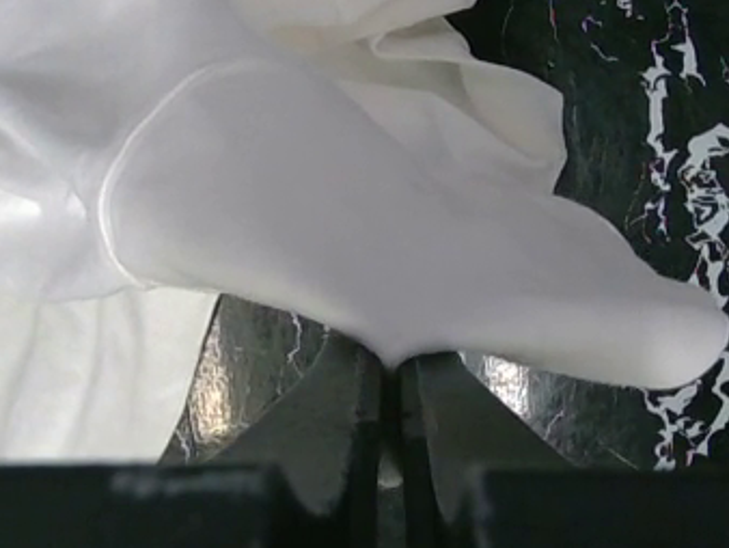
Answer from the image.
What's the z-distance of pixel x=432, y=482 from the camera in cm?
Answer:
7.6 cm
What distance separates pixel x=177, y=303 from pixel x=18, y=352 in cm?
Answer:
8.6 cm
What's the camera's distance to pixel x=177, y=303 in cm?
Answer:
41.1 cm
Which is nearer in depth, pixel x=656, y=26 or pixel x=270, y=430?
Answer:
pixel x=270, y=430
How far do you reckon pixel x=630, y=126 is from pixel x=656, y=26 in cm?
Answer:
4.5 cm
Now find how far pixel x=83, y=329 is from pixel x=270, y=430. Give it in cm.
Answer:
35.1 cm
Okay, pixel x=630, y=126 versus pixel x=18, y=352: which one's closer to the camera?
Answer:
pixel x=630, y=126
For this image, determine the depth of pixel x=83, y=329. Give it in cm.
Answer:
41.8 cm
